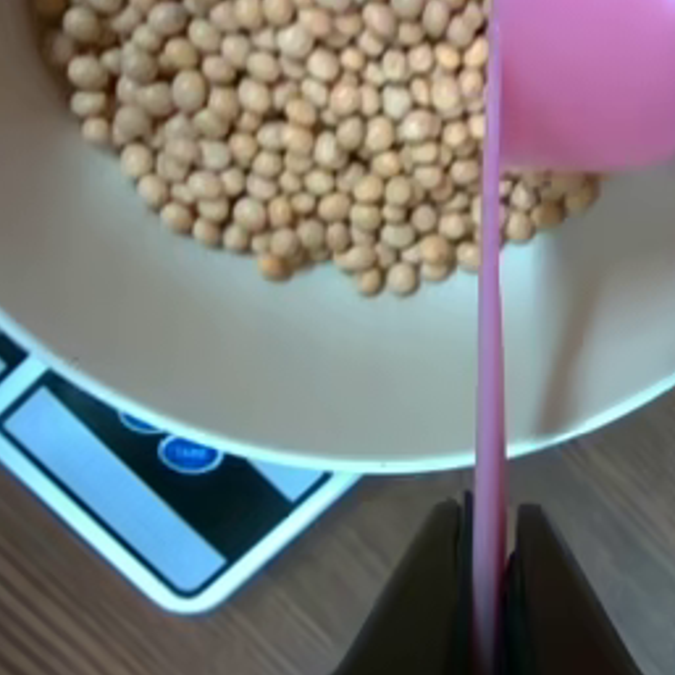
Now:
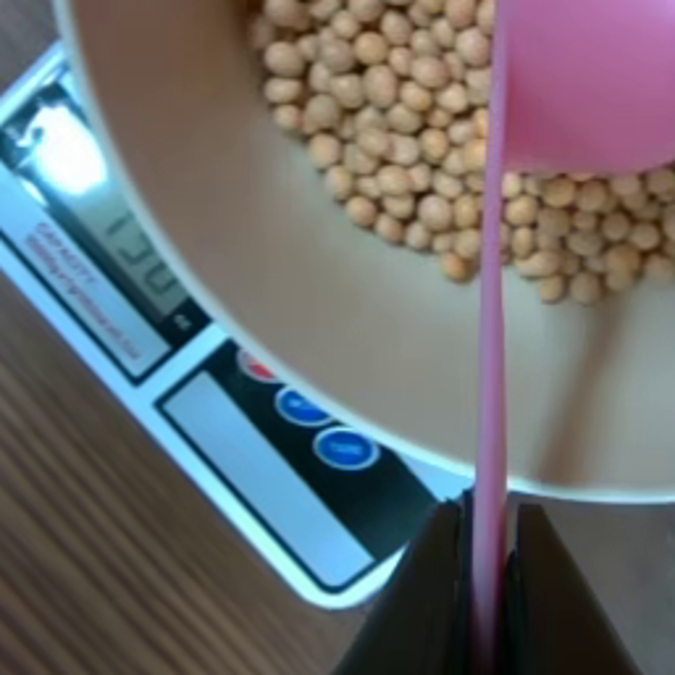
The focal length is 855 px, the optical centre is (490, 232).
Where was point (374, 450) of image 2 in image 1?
[217, 453]
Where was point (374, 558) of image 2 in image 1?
[227, 559]
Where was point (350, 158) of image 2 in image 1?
[162, 166]
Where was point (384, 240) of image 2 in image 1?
[202, 244]
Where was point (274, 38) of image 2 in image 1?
[76, 53]
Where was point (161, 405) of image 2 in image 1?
[0, 424]
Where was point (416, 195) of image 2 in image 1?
[230, 198]
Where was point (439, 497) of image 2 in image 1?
[290, 495]
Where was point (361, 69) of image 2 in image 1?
[167, 78]
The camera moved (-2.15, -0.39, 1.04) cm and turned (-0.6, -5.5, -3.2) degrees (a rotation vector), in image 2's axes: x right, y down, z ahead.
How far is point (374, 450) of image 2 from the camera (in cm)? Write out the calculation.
Same point in image 1: (217, 453)
Lens distortion: small
Without the rotation = (217, 453) rotated by (0.6, 5.5, 3.2) degrees = (294, 425)
Shift in x = 294 - 374 = -80 px
Pixels from centre = 294 - 490 = -196 px
Depth = (focal length * move right - pixels from centre * move ahead) / shift = (855 * (-2.15) - (-196) * 1.04) / (-80) = (-1838.25 - (-203.84)) / (-80) = -1634.41 / (-80) = 20.4 cm
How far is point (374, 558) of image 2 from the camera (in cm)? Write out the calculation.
Same point in image 1: (227, 559)
Lens distortion: small
Without the rotation = (227, 559) rotated by (0.6, 5.5, 3.2) degrees = (298, 528)
Shift in x = 298 - 374 = -76 px
Pixels from centre = 298 - 490 = -192 px
Depth = (focal length * move right - pixels from centre * move ahead) / shift = (855 * (-2.15) - (-192) * 1.04) / (-76) = (-1838.25 - (-199.68)) / (-76) = -1638.57 / (-76) = 21.6 cm
